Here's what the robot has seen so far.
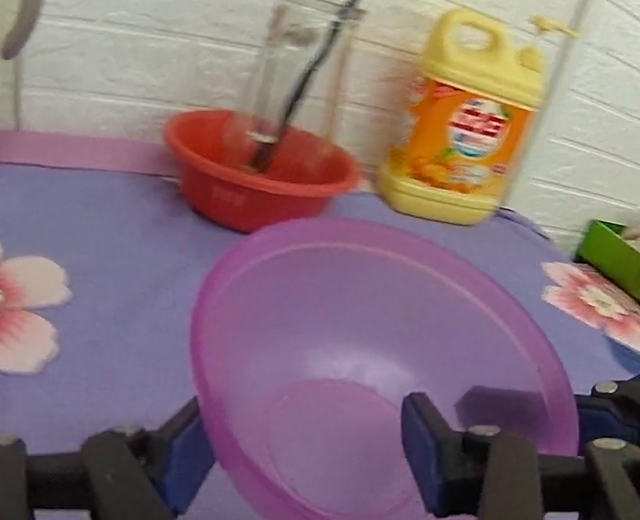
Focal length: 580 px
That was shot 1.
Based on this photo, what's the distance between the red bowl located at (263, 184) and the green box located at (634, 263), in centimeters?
69.5

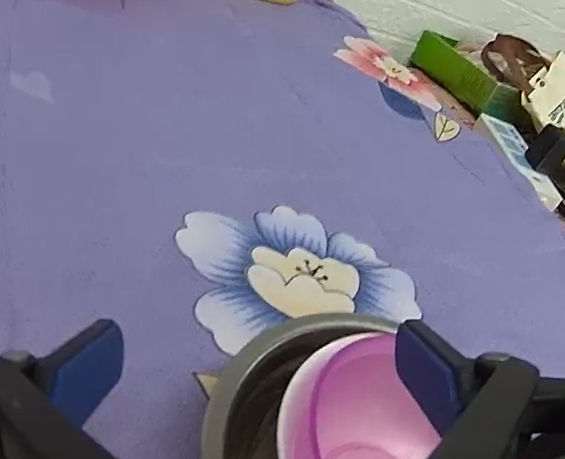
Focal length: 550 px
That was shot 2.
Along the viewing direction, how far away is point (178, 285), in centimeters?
26.9

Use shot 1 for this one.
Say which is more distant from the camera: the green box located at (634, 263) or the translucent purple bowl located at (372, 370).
green box

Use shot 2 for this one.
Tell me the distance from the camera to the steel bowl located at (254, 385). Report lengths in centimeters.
19.3

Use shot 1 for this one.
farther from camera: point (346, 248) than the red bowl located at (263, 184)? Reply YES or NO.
NO

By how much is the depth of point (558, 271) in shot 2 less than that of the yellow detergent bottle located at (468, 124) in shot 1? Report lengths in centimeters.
16.6

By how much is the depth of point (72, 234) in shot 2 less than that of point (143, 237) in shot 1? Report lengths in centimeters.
18.1

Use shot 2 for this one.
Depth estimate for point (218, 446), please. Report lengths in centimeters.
16.6

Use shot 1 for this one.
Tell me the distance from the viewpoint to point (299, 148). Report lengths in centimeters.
51.3

